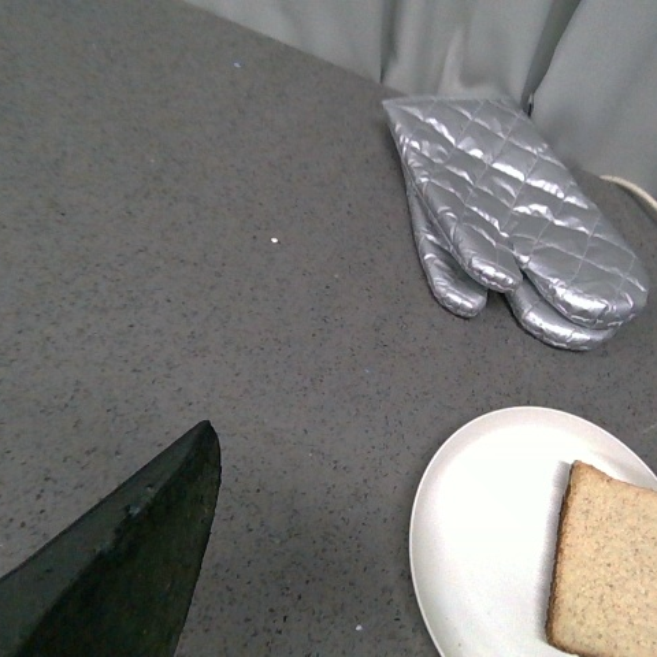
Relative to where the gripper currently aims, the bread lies 0.13 metres to the right and 0.21 metres down.
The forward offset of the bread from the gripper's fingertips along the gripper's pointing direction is 0.12 metres.
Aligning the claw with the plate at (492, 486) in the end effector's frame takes 0.05 metres to the right and 0.19 metres down.
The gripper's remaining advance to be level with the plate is 0.17 metres.
